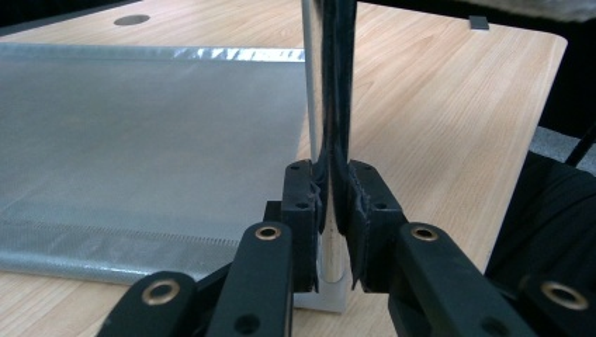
Q1. Is the spot at (335, 108) or the spot at (217, 149) the nearer one? Reply in plain English.
A1. The spot at (335, 108) sits closer.

Q2. Work out which of the spot at (162, 69) and the spot at (232, 174) is closer to the camera. Reply in plain English.
A2. Looks like the spot at (232, 174).

Q3. I'm trying to figure out if the spot at (335, 218) or the spot at (121, 180) is closer to the camera. Which? Reply in plain English.
A3. That would be the spot at (335, 218).

Q4. what is distance of the spot at (212, 160) to the camera
A rough figure will do. Reply in plain English.
A4. 8 in or so.

Q5. What is the true 3D distance from the spot at (335, 108) to the spot at (232, 174)? A rough figure will do. Reply in plain English.
A5. It comes to 5 in.

Q6. Between the spot at (335, 218) and the spot at (217, 149), how far is it? A rough figure will do. Reply in plain English.
A6. About 6 in, straight-line.

